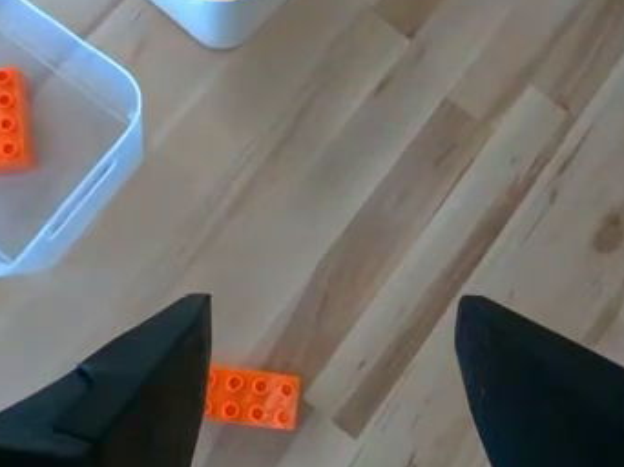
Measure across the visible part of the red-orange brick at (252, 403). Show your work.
Real span ≈ 3.3 cm
Opposite edges: (250, 425), (256, 369)
Span in pixels = √((256 - 250)² + (425 - 369)²) = 56 px
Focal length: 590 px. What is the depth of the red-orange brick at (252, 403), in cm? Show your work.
Depth = focal length · real span / span in pixels = 590 · 3.3 / 56 = 34.8 cm
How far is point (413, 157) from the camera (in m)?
0.409
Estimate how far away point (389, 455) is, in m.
0.371
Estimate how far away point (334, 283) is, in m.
0.388
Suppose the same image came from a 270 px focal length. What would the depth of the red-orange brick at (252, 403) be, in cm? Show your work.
Depth = focal length · real span / span in pixels = 270 · 3.3 / 56 = 15.9 cm
